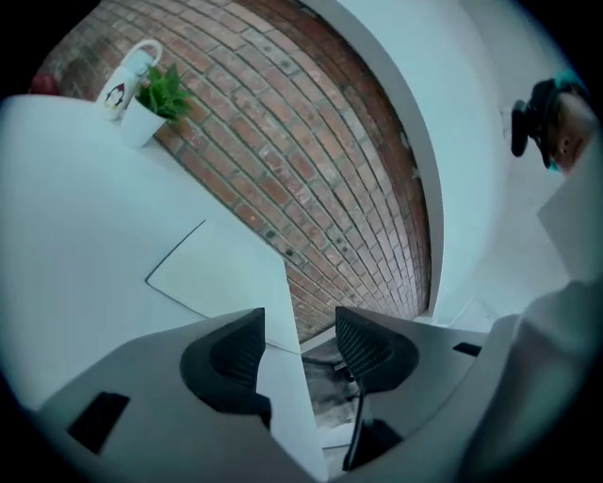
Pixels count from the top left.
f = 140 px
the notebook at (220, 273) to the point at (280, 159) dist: 36.7 centimetres
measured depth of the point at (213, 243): 28.7 centimetres
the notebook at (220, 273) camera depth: 25.0 centimetres
